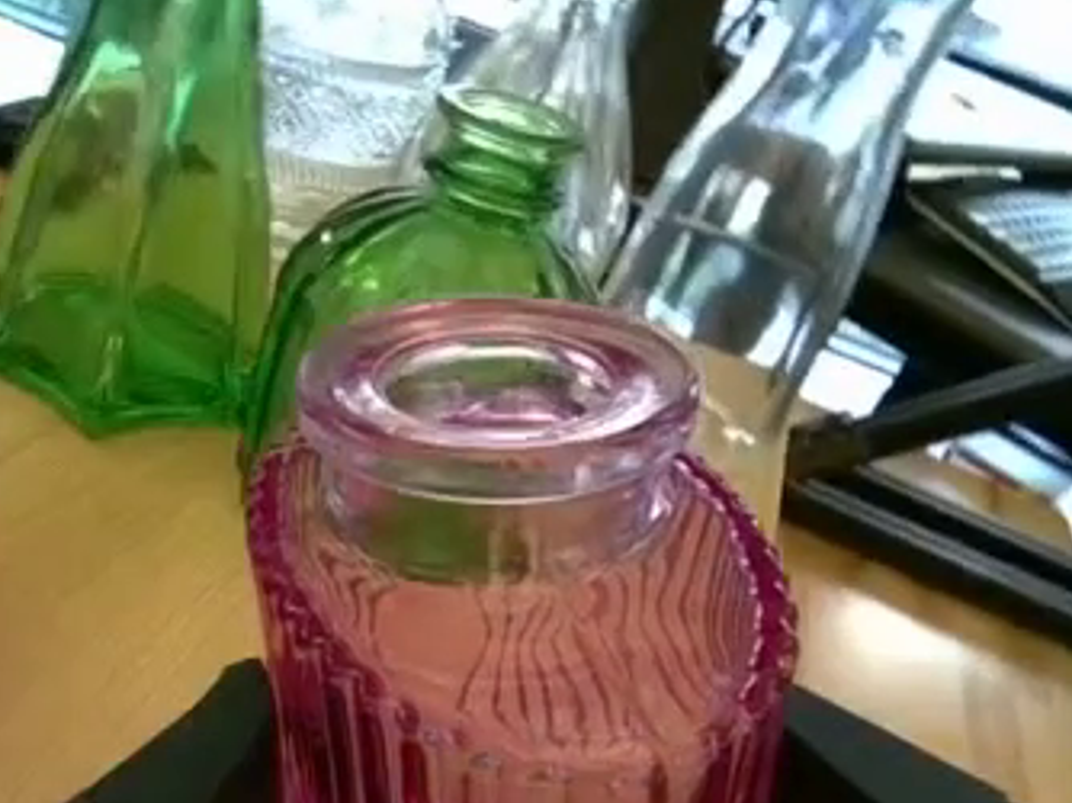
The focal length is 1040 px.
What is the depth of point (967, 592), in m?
0.55
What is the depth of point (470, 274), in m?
0.18
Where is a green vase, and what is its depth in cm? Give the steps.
Location: (123, 277)
Edge pixels: (8, 187), (264, 187)
Apparent size = 264 - 8 = 256 px
Actual size ~ 4.9 cm
Depth = focal length * actual size / apparent size = 1040 * 4.9 / 256 = 19.9 cm
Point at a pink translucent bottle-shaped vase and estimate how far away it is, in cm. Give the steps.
Location: (531, 624)
Edge pixels: (277, 698), (778, 698)
Apparent size = 778 - 277 = 501 px
Actual size ~ 4.2 cm
Depth = focal length * actual size / apparent size = 1040 * 4.2 / 501 = 8.7 cm
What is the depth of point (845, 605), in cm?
51.4
